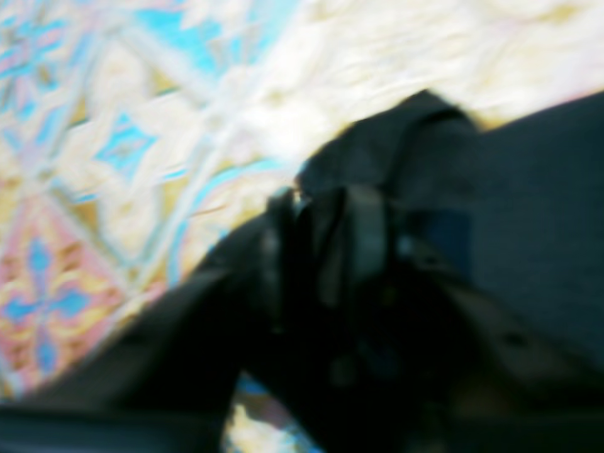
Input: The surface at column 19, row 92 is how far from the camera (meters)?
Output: It's about 0.191 m away.
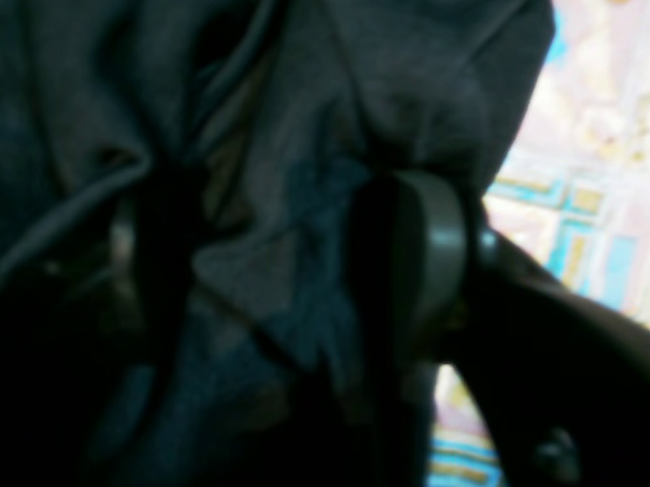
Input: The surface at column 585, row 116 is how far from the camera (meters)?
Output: It's about 0.117 m away.
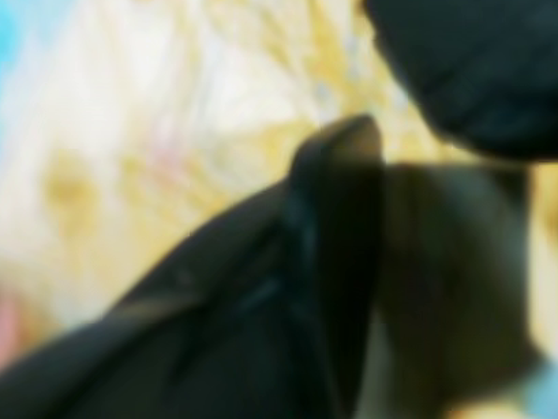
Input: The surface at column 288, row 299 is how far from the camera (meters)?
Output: It's about 0.087 m away.
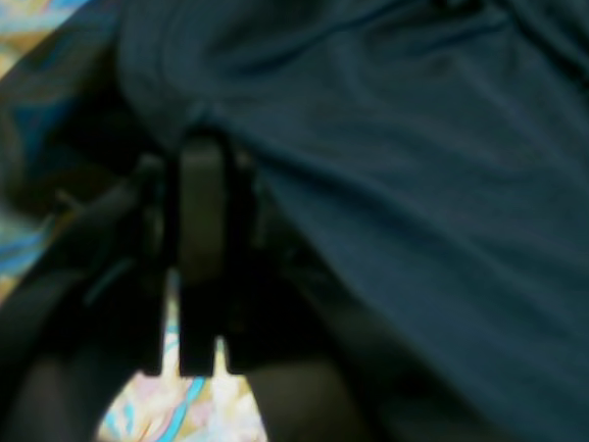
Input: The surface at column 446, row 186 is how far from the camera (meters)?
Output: It's about 0.294 m away.
